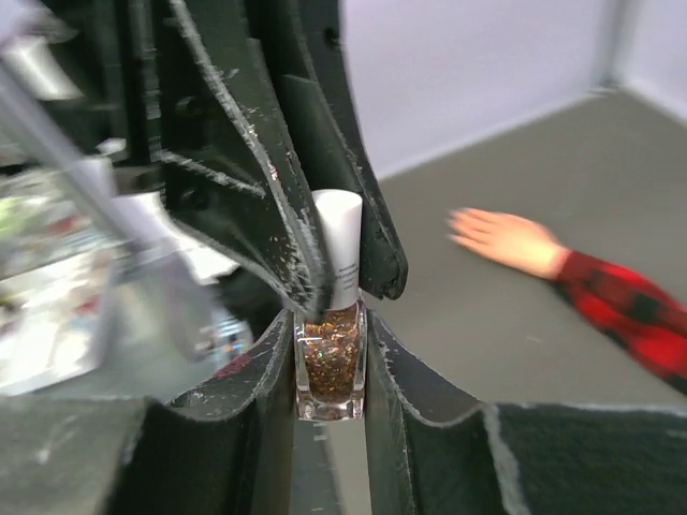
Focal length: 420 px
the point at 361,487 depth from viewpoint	46.6 cm
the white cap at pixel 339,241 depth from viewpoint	11.0 cm
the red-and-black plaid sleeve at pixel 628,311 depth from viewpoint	47.5 cm
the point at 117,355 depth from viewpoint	68.7 cm
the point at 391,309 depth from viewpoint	60.8 cm
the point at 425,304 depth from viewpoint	59.9 cm
